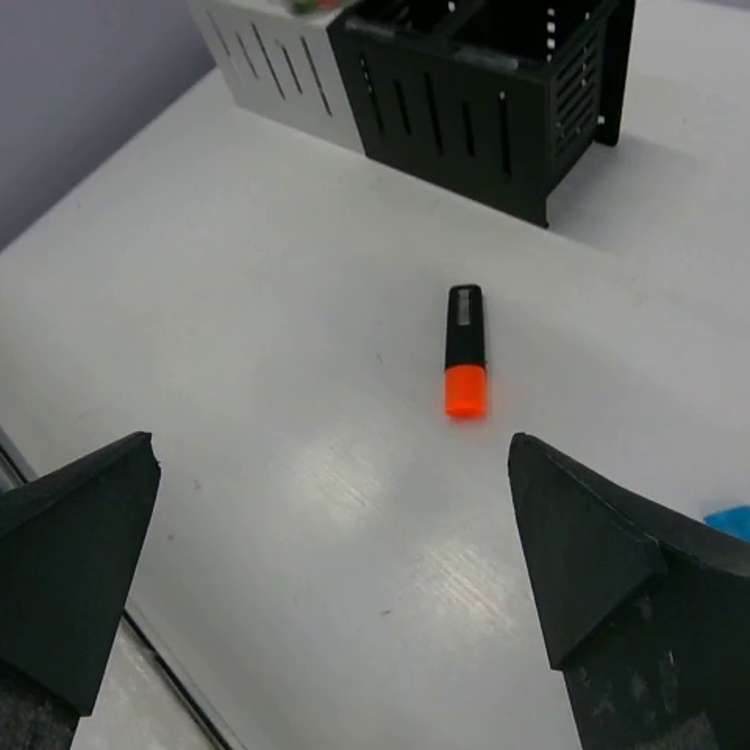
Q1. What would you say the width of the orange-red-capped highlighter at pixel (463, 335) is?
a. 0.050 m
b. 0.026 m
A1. b. 0.026 m

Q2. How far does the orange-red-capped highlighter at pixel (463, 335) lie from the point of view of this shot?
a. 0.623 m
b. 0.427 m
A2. b. 0.427 m

